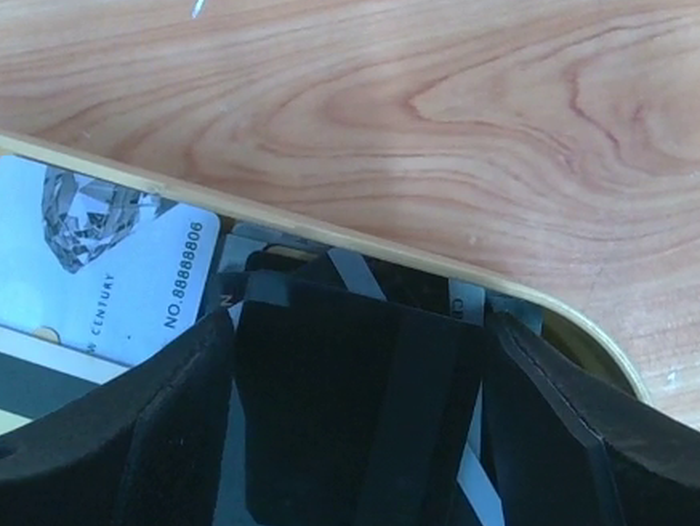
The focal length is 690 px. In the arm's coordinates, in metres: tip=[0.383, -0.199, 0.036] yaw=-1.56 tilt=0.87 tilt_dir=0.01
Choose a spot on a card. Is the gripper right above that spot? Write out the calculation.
Card: at (92, 255)
Where the gripper would land: (367, 325)
Error right in the image: about -0.063 m
Error up in the image: about 0.015 m
Image right, in the arm's axes = (cos(yaw), sin(yaw)) = (cos(-1.56), sin(-1.56)) = (0.011, -1.000)
Image up, in the arm's axes = (-sin(yaw), cos(yaw)) = (1.000, 0.011)
Move = error right * image right + error up * image up = -0.063 * (0.011, -1.000) + 0.015 * (1.000, 0.011) = (0.014, 0.063) m
Target = tip + move = (0.383, -0.199) + (0.014, 0.063) = (0.397, -0.136) m
Length of the move = sqrt(0.014^2 + 0.063^2) = 0.065 m
Lined up (within 0.02 m)? 0.065 >= 0.02, so no
